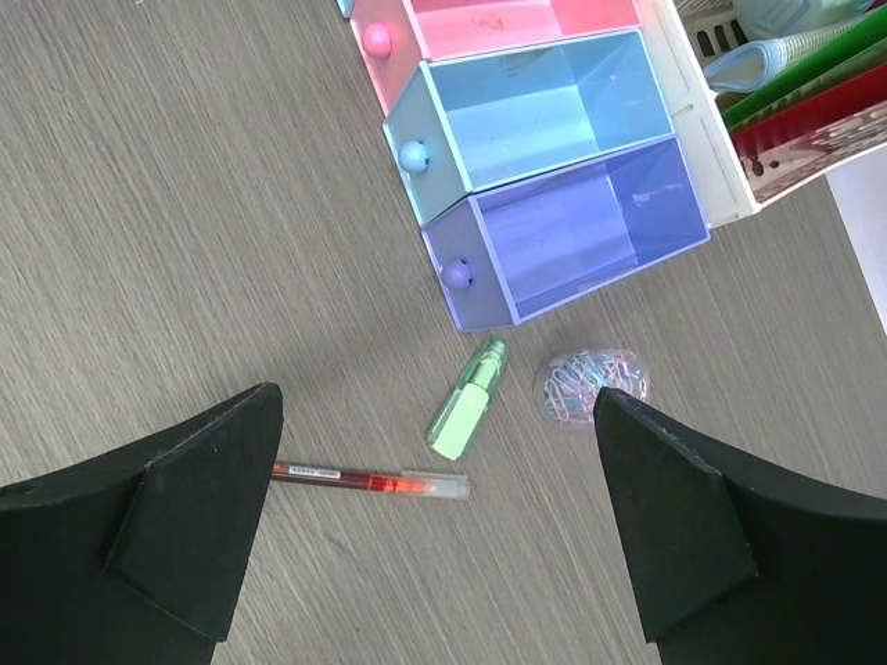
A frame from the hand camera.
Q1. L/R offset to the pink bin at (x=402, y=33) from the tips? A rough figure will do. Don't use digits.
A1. Left: twenty-two millimetres.

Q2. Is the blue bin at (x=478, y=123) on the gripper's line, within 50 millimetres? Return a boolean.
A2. False

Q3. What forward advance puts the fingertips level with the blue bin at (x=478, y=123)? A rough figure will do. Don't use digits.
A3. Two hundred seventy-three millimetres.

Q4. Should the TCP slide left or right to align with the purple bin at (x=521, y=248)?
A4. Right.

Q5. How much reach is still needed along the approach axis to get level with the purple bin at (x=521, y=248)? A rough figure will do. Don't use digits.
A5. Two hundred nine millimetres.

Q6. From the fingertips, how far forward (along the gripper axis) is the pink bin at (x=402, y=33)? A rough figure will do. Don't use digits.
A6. Two hundred thirty-eight millimetres.

